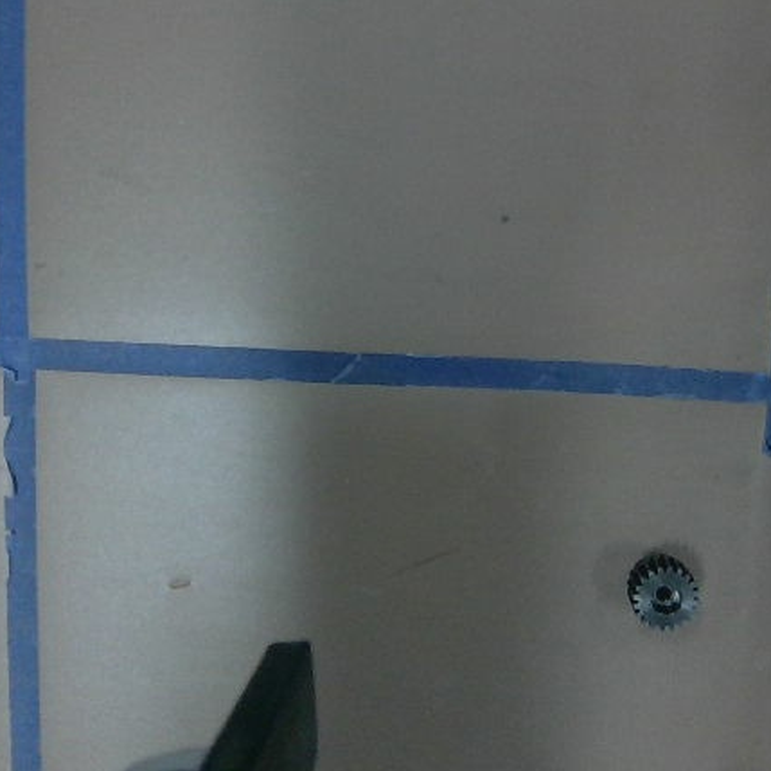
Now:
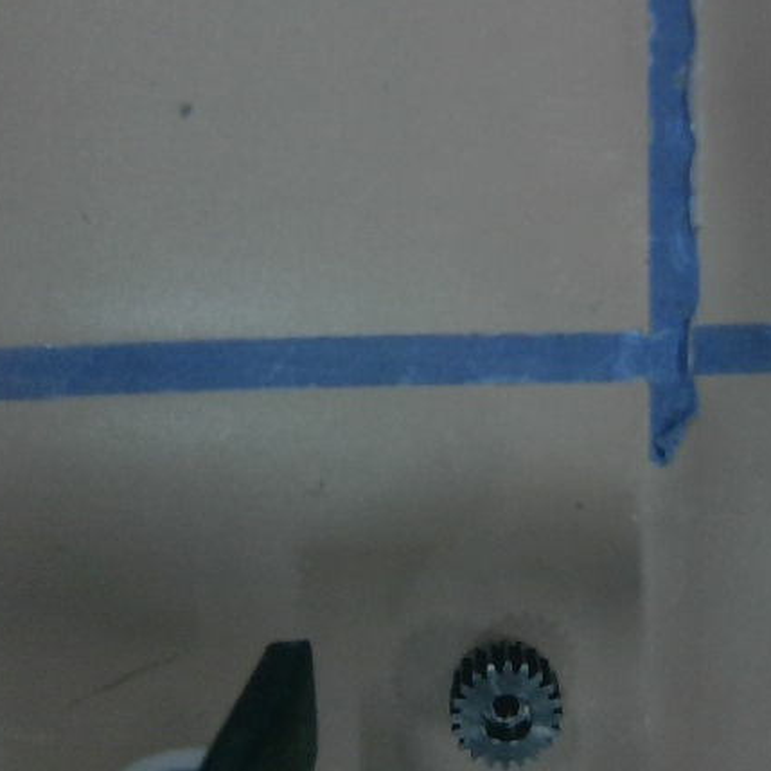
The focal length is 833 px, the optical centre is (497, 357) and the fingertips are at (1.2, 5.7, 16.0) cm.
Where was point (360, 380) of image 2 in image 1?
[591, 389]
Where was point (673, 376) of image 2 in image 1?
out of view
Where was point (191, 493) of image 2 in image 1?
[483, 449]
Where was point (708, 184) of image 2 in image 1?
out of view
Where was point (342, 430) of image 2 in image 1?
[577, 418]
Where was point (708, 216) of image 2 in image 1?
out of view
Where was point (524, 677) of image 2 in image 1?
[679, 575]
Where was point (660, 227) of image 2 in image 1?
out of view
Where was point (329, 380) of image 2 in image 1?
[573, 387]
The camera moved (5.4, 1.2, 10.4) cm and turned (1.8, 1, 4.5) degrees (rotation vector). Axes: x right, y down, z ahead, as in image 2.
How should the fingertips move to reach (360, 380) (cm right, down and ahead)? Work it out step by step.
Match in image 1: (591, 389)
Lens distortion: small
Without the rotation = (591, 389) rotated by (-1.8, -1, -4.5) degrees = (580, 408)
Parallax in x = 580 - 360 = 220 px
Pixels from centre = 580 - 497 = 83 px
Depth = (focal length * move right - pixels from centre * move ahead) / parallax = (833 * 5.4 - 83 * 10.4) / 220 = (4498.2 - 863.2) / 220 = 3635 / 220 = 16.5 cm
Right of the camera = (x - centre x) * depth / focal length = (360 - 497) * 16.5 / 833 = -2.7 cm
Down from the camera = (y - centre y) * depth / focal length = (380 - 357) * 16.5 / 833 = 0.5 cm
Offset = (right, down, depth) - fingertips = (-2.7, 0.5, 16.5) - (1.2, 5.7, 16.0) = (-3.9, -5.2, 0.5) cm
Between the fingers? no
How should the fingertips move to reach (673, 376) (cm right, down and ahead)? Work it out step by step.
Match in image 1: out of view, so can't triangulate
Depth by eye ~ 16.5 cm
Right of the camera = (x - centre x) * depth / focal length = (673 - 497) * 16.5 / 833 = 3.5 cm
Down from the camera = (y - centre y) * depth / focal length = (376 - 357) * 16.5 / 833 = 0.4 cm
Offset = (right, down, depth) - fingertips = (3.5, 0.4, 16.5) - (1.2, 5.7, 16.0) = (2.3, -5.3, 0.5) cm
Between the fingers? no
